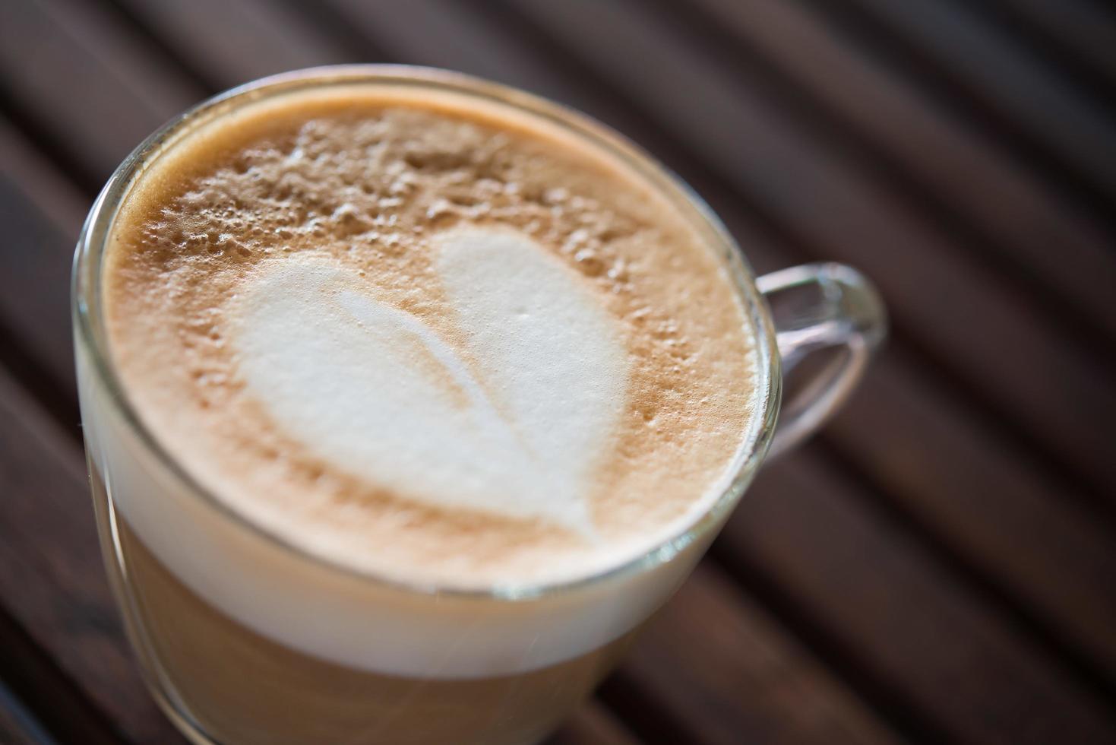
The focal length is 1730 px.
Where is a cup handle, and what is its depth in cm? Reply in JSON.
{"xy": [814, 330], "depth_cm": 25.4}
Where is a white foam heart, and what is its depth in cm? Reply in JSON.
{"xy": [437, 389], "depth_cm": 20.3}
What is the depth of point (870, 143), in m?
0.323
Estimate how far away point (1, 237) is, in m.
0.261
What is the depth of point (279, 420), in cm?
19.5
